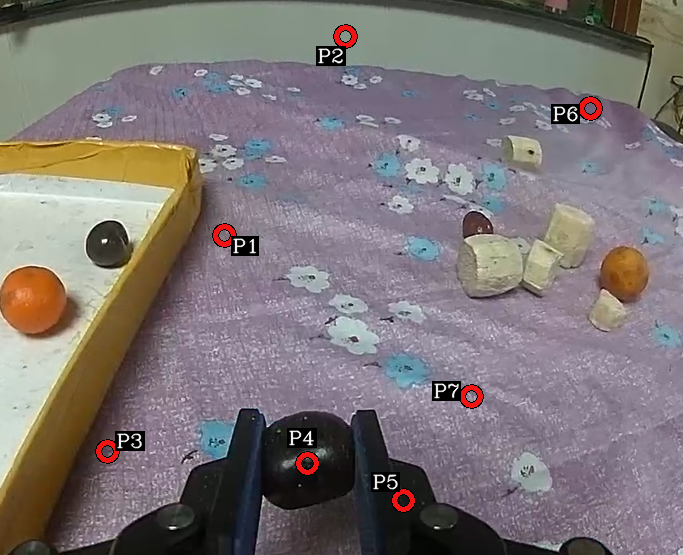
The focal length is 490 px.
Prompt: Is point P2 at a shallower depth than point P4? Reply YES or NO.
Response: NO

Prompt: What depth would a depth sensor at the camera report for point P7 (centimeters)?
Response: 19.7

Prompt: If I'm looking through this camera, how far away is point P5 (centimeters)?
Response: 8.1

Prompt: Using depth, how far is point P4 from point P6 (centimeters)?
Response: 63.8

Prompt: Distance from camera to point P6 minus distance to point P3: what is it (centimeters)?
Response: 40.5

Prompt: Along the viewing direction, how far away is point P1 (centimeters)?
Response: 28.7

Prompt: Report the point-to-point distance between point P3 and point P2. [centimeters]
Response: 123.9

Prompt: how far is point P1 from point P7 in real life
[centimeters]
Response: 17.2

